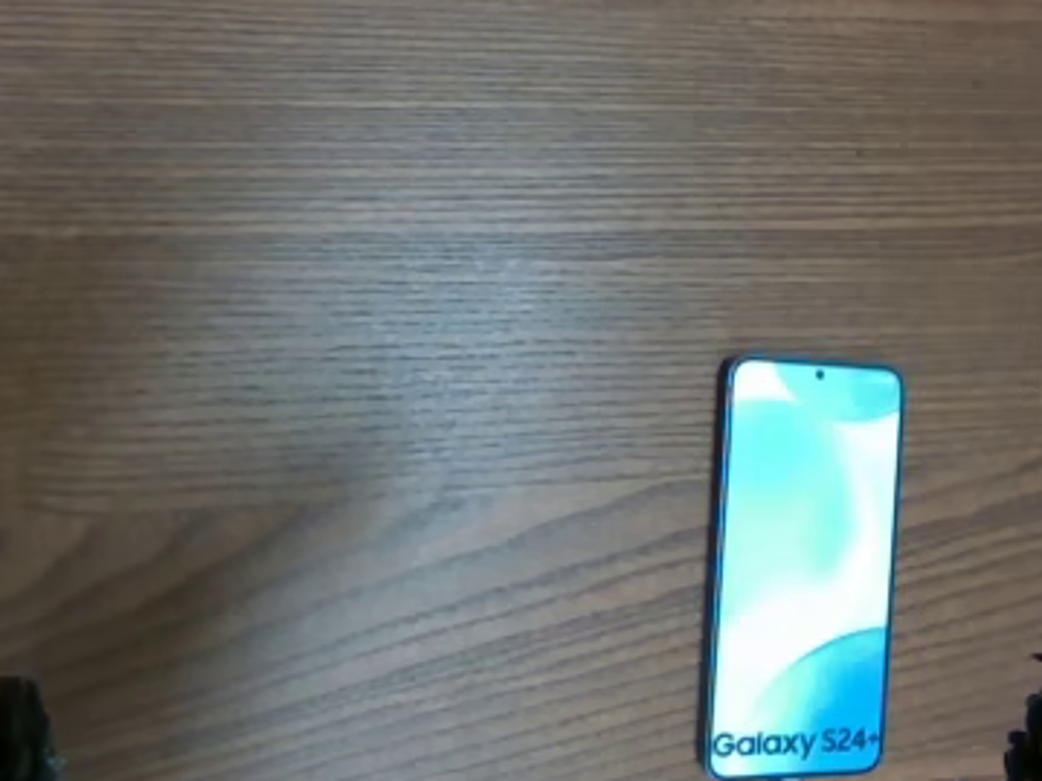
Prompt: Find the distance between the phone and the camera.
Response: 35.4 centimeters.

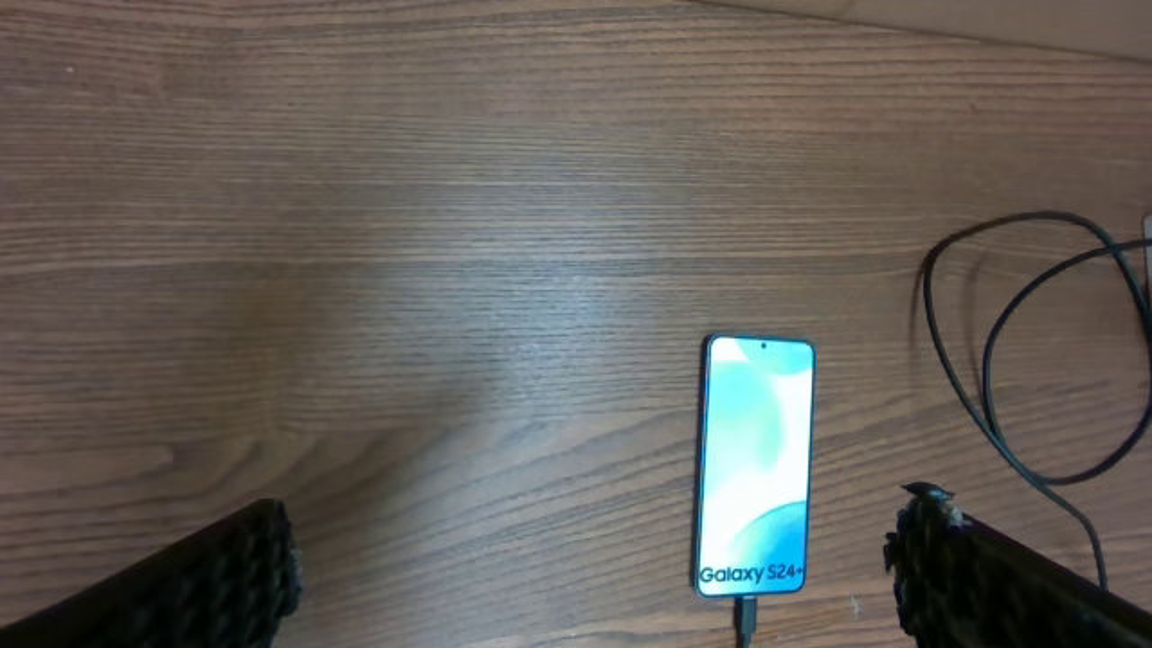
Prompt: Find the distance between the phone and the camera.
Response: 35.9 centimeters.

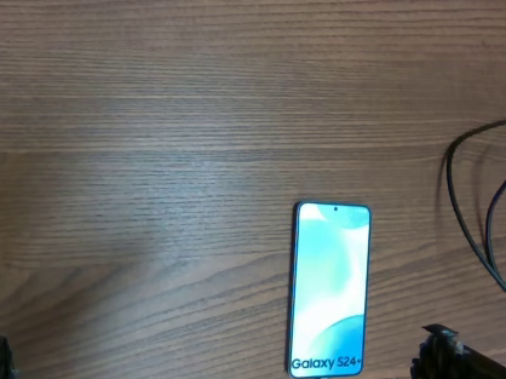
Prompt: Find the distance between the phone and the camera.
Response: 35.3 centimeters.

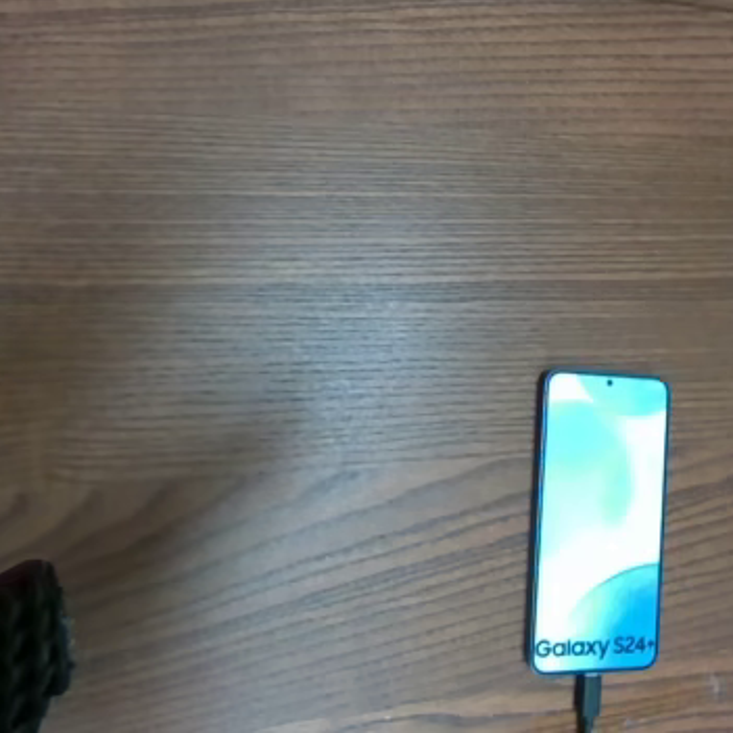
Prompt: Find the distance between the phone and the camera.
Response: 35.9 centimeters.

